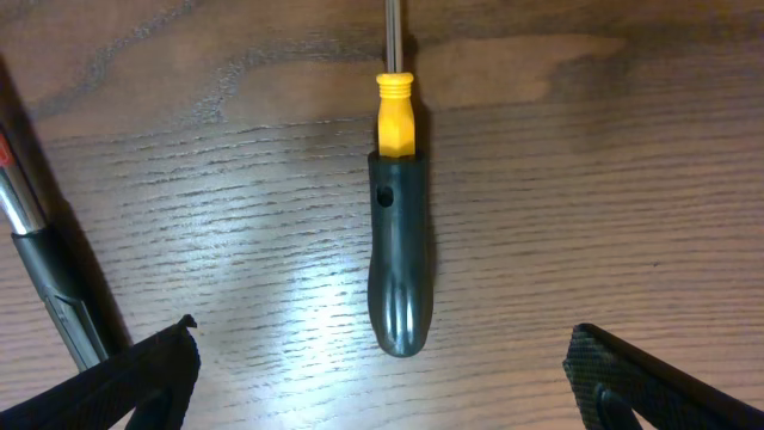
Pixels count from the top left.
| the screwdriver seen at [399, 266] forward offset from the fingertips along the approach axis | 0.036 m |
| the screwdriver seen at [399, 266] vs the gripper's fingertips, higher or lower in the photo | higher |
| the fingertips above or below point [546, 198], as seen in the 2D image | below |
